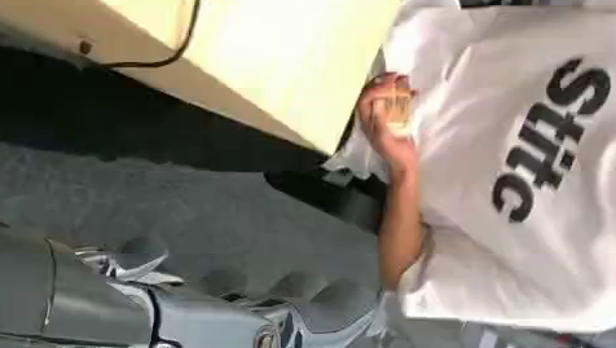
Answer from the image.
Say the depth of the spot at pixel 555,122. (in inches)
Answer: 30.4 in or so.
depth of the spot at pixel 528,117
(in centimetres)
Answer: The spot at pixel 528,117 sits about 79.2 cm away.
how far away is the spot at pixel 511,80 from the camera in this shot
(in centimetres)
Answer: It's 82.3 cm away.
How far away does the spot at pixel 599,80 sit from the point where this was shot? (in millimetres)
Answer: Looks like 759 mm.
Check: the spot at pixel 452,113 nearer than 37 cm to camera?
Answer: no
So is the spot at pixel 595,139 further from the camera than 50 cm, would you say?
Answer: yes
